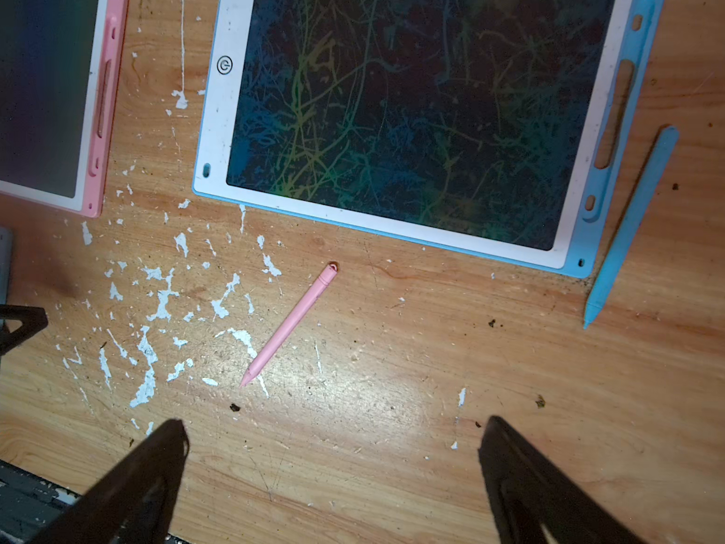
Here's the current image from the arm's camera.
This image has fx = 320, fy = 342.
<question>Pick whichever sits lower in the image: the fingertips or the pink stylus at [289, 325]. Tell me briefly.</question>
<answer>The fingertips are lower in the image.</answer>
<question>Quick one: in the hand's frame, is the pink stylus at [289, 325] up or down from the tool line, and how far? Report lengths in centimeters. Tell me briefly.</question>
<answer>It's 6.1 cm down.</answer>
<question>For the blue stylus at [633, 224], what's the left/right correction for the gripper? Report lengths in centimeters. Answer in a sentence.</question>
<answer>The left/right gap between the gripper fingers and the blue stylus at [633, 224] measures 18.0 cm to the right.</answer>
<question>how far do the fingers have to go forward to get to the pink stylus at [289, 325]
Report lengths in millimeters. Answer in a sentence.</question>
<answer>Depth-wise, along the approach, the pink stylus at [289, 325] lies in front of the fingers by 129 mm.</answer>
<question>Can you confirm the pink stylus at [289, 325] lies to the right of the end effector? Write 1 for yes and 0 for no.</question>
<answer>0</answer>
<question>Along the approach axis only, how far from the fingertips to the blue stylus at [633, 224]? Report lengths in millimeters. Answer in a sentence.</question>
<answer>Counting only the direction the gripper points, the blue stylus at [633, 224] is ahead of the jaw tips by 118 mm.</answer>
